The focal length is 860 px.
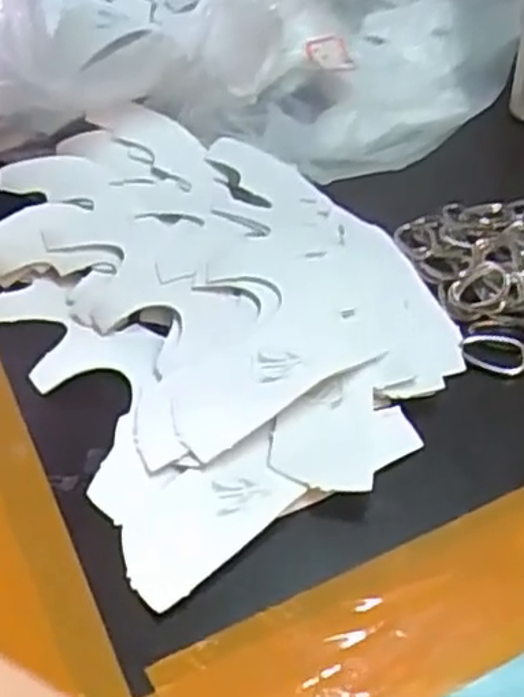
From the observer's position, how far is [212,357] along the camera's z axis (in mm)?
349

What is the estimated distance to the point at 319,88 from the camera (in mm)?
525

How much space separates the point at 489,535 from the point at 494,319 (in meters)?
0.117

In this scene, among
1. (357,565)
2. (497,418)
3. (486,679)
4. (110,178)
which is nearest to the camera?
(486,679)

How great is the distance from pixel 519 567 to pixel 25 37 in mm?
368

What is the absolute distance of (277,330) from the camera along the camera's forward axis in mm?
348

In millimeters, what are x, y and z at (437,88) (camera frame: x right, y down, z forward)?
(105, -157, 521)

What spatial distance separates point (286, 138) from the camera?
1.622ft

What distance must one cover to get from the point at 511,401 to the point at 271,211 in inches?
5.98

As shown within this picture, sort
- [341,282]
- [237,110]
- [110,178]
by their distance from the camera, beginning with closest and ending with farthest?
1. [341,282]
2. [110,178]
3. [237,110]

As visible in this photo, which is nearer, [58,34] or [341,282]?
[341,282]

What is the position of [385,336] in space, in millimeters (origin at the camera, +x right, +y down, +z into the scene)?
(51, -5, 361)

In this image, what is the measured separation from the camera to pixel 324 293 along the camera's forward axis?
368mm

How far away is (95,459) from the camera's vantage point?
1.093ft

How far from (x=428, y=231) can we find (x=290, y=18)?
7.17 inches

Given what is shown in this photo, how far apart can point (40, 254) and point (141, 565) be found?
7.19 inches

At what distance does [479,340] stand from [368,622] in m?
0.149

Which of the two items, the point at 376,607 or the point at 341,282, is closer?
the point at 376,607

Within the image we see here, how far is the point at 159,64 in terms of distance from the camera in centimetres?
46.0

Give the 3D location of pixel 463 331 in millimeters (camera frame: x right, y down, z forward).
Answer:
(89, -8, 384)

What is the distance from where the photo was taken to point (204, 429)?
1.060 feet

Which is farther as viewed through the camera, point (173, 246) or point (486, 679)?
point (173, 246)

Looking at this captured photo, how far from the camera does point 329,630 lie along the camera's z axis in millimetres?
277
